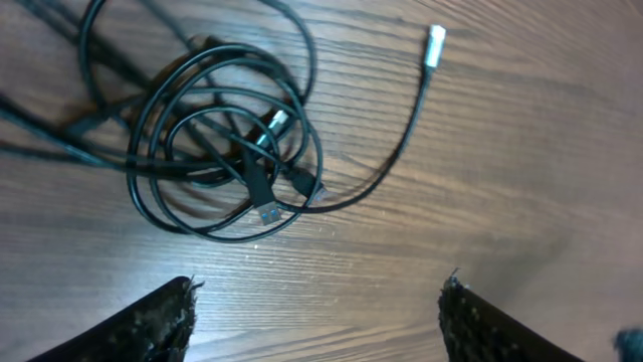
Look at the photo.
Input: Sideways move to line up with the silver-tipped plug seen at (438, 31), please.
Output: right by 89 mm
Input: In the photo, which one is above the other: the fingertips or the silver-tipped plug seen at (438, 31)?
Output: the silver-tipped plug seen at (438, 31)
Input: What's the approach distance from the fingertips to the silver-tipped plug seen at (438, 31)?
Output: 203 mm
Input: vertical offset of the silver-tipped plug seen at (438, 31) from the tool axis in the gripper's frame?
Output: up by 66 mm
